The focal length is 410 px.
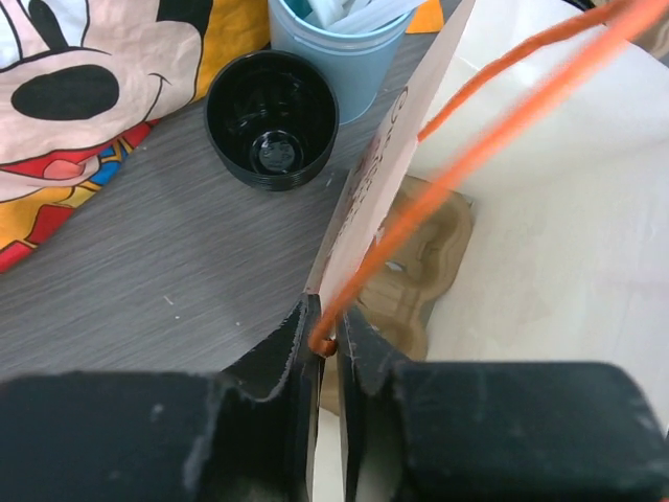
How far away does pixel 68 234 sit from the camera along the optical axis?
37.3cm

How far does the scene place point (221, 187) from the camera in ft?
1.28

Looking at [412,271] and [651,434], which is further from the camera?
[412,271]

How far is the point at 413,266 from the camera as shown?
36.9cm

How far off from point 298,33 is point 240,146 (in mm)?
106

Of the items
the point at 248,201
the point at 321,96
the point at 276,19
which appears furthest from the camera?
the point at 248,201

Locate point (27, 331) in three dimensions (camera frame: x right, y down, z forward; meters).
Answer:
(-0.277, 0.070, 0.366)

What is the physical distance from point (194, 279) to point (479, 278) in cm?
25.1

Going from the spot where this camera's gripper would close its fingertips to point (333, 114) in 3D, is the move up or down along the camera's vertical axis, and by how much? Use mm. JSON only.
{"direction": "up", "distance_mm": 116}

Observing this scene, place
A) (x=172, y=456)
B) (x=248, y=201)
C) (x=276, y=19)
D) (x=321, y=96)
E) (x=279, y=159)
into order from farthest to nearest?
(x=248, y=201) > (x=279, y=159) > (x=321, y=96) > (x=276, y=19) > (x=172, y=456)

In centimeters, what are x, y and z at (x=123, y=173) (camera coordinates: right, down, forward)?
(-19.8, -7.5, 38.2)

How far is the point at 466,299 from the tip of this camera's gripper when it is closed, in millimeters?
195

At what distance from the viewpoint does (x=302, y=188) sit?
1.309 feet

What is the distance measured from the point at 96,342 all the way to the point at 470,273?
13.18 inches

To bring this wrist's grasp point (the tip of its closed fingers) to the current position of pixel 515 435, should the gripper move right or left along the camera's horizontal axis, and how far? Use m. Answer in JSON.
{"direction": "right", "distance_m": 0.017}

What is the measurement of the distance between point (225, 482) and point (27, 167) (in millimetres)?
357

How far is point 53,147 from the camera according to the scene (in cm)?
30.9

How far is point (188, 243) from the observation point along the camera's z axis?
0.39 m

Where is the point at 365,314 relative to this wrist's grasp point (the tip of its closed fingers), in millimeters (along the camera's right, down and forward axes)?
(29, 35, 210)

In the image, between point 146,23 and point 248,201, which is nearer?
point 146,23

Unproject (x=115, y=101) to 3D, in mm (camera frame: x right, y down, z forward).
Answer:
(-162, -112, 300)

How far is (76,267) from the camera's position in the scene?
373mm

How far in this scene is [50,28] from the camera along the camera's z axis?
9.95 inches

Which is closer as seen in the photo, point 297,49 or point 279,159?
point 297,49

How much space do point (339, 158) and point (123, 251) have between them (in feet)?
0.73

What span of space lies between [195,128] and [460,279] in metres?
0.28

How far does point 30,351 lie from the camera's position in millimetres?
365
